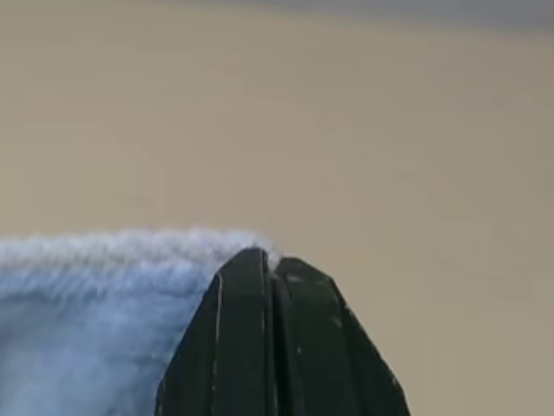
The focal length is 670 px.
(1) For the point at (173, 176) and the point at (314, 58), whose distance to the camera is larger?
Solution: point at (314, 58)
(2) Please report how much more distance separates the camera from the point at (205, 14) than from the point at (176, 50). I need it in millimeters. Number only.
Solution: 126
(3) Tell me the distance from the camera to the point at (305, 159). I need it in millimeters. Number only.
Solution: 577
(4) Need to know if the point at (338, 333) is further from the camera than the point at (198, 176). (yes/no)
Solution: No
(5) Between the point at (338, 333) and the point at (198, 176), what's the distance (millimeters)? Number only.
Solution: 453
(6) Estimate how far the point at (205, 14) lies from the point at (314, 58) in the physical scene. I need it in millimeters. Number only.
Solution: 223
